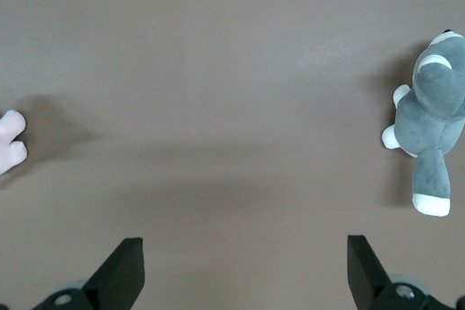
Operator question: how far should I jog the arm left/right and up/down to center on the toy @ 460,76, in centimeters?
Answer:
26.5 centimetres right / 7.8 centimetres up.
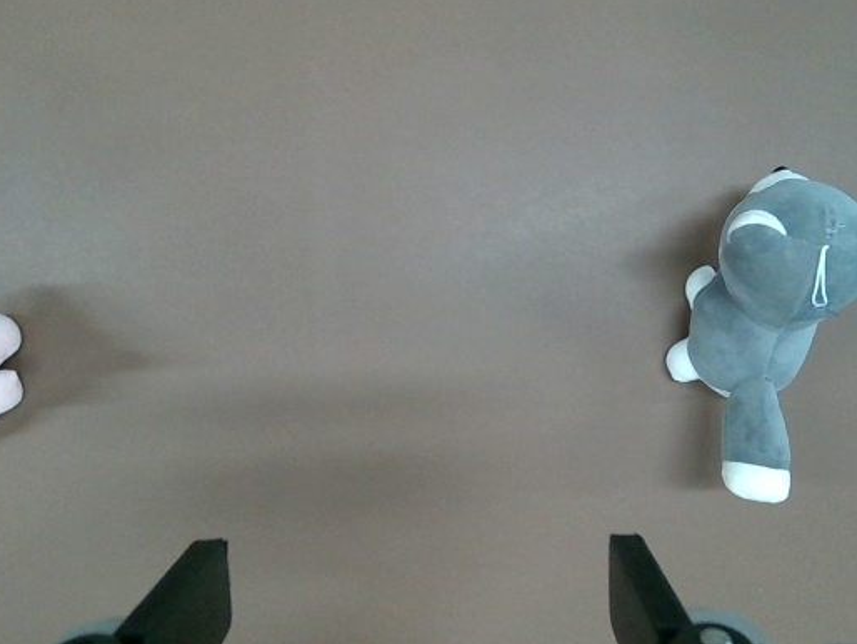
Operator question: how far should I jog the arm left/right and up/down to center on the toy @ 801,251, in centimeters?
Answer:
26.3 centimetres right / 6.9 centimetres up.
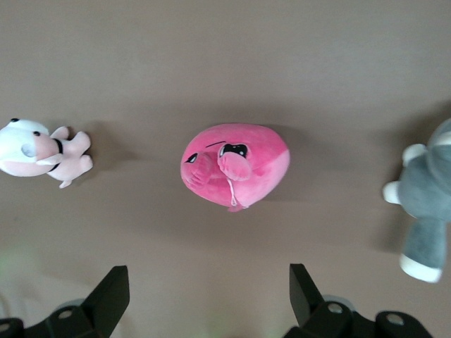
Operator question: how far should I jog the arm left/right and up/down to center on the pink toy @ 234,162, in centimeters?
Answer:
2.2 centimetres right / 4.7 centimetres up.
